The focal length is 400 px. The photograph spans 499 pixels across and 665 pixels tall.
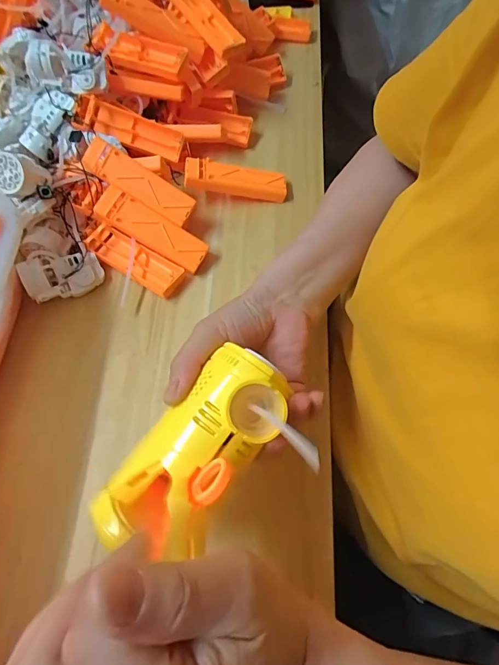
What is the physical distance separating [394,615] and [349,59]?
1.23m

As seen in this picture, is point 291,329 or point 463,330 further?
point 291,329

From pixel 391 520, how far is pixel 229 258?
0.892 feet

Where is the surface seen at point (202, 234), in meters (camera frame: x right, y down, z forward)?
(-0.049, -0.103, 0.418)

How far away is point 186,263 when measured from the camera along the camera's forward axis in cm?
38.7

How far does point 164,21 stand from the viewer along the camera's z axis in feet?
1.33

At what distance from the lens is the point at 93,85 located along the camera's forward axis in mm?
396

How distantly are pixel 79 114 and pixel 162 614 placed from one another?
440 millimetres

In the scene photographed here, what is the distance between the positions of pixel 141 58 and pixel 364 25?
909 mm

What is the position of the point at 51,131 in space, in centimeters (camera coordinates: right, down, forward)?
(-20.1, -20.5, 40.3)

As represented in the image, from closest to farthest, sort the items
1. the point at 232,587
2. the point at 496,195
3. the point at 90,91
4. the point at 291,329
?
1. the point at 232,587
2. the point at 496,195
3. the point at 291,329
4. the point at 90,91

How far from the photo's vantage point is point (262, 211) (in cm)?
43.9

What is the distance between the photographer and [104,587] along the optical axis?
11.8cm

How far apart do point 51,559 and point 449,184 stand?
1.212 ft

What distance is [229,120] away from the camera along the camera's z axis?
1.544ft

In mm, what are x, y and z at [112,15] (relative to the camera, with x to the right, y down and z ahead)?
(-137, -319, 392)

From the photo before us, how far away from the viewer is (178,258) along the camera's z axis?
0.39 m

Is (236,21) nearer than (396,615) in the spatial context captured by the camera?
No

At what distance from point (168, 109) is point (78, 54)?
0.11m

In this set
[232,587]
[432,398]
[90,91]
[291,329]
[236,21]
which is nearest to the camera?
[232,587]

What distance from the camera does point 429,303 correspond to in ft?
0.72

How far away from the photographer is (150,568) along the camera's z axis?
0.425ft

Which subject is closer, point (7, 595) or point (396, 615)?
point (7, 595)
